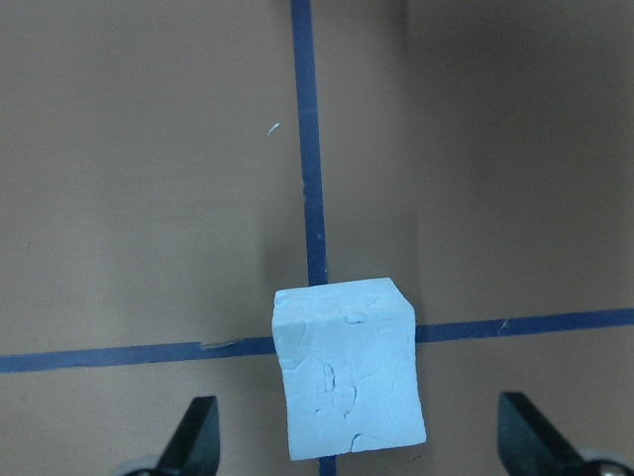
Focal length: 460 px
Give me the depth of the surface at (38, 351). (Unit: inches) The surface at (38, 351) sits about 9.4 inches away.
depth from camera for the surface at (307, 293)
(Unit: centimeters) I'd say 22.9 centimeters.
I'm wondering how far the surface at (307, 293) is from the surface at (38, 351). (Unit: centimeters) It's about 14.5 centimeters.
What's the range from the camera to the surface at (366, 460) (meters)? 0.258 meters.
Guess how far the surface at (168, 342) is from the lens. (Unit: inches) Close to 9.6 inches.
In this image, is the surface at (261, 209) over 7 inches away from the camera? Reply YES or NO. YES
